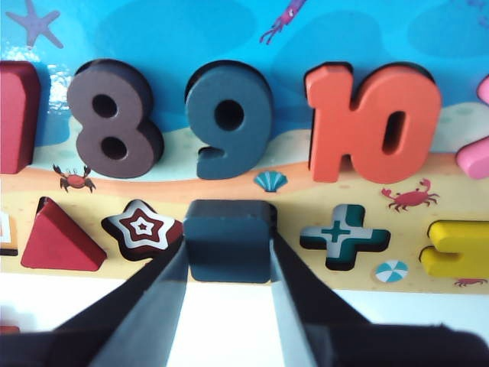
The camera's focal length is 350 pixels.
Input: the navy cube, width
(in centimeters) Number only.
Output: 3.0
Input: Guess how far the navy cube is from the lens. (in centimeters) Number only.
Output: 12.0
